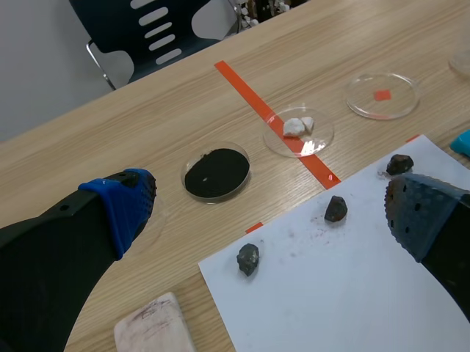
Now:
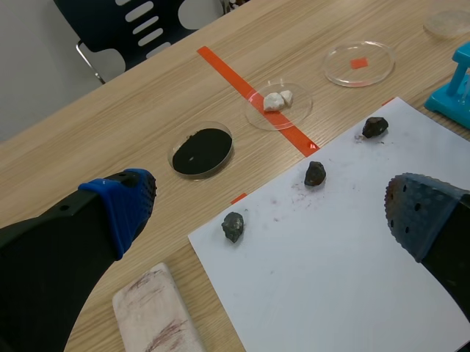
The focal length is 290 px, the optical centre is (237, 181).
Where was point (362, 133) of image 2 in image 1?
[386, 170]
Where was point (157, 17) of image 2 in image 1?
[170, 23]
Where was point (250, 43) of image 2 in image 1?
[270, 63]
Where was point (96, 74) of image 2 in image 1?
[104, 75]
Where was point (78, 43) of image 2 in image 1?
[89, 43]
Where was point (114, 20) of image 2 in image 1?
[127, 23]
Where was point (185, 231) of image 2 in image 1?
[195, 258]
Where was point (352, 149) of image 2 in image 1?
[374, 185]
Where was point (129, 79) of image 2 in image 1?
[142, 88]
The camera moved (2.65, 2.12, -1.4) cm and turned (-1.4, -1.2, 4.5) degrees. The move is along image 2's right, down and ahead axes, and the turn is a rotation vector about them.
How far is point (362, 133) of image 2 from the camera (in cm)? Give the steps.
In image 1: (386, 170)
Lens distortion: small
Corrected for the turn = (386, 170) rotated by (1.4, 1.2, -4.5) degrees = (392, 151)
Shift in x = 392 - 362 = 30 px
Pixels from centre = 392 - 237 = 155 px
Depth = (focal length * move right - pixels from centre * move ahead) / shift = (290 * 2.65 - 155 * (-1.4)) / 30 = (768.5 - (-217)) / 30 = 985.5 / 30 = 32.9 cm
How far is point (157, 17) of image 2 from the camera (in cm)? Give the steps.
In image 1: (170, 23)
Lens distortion: small
Corrected for the turn = (170, 23) rotated by (1.4, 1.2, -4.5) degrees = (163, 20)
Shift in x = 163 - 157 = 6 px, too small to triangulate
Depth ≈ 107.1 cm
